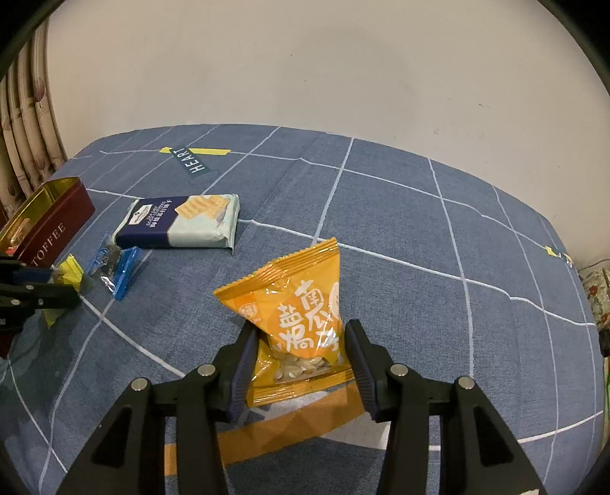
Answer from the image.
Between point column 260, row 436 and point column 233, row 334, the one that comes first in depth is point column 260, row 436.
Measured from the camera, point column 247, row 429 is 9.0 centimeters away.
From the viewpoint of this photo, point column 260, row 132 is 33.3 centimeters away.
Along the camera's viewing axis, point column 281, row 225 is 18.6 centimeters out.
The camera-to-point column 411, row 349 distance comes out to 12.1 centimeters.
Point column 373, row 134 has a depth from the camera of 31.8 centimeters.
